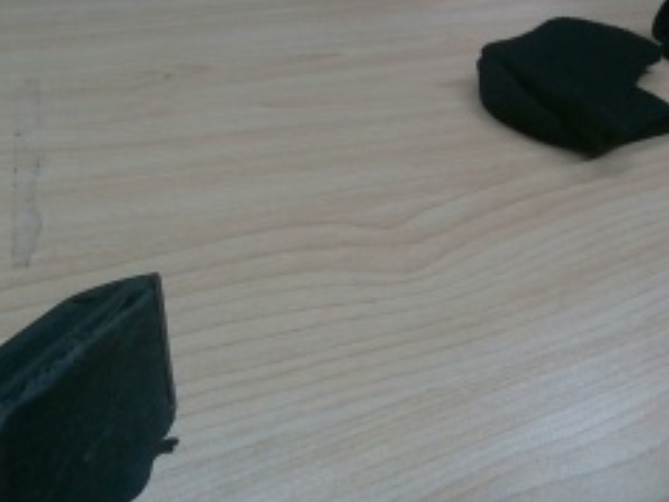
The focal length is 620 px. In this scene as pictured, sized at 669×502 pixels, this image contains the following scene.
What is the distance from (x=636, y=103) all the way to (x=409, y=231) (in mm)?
135

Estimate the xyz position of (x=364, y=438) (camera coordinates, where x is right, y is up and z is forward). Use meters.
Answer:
(0.008, -0.047, 0.154)

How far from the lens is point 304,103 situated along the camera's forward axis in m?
0.304

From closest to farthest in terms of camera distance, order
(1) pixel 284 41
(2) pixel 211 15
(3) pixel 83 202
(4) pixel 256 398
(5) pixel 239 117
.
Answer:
(4) pixel 256 398, (3) pixel 83 202, (5) pixel 239 117, (1) pixel 284 41, (2) pixel 211 15

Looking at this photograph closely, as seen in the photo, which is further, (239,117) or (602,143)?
(239,117)

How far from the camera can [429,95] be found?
12.29 inches

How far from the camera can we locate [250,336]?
0.183 metres

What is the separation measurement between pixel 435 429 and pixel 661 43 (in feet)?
1.036

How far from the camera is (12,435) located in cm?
6.1

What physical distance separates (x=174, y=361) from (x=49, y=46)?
25.5 centimetres

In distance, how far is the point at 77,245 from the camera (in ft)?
0.717

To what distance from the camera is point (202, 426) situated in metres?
0.158

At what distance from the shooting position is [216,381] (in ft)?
0.557

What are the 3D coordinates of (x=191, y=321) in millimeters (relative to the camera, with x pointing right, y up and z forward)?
(-42, -21, 189)

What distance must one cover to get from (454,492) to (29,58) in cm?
31.8

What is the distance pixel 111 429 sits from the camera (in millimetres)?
76

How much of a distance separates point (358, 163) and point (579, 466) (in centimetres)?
15.4

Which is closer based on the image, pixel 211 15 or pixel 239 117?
pixel 239 117

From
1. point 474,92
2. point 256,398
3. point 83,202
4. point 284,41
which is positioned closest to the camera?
point 256,398

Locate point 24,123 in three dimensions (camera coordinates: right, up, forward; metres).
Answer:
(-0.134, 0.055, 0.288)

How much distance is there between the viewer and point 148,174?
0.832ft

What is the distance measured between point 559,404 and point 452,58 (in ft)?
0.800

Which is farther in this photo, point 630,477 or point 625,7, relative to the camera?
point 625,7
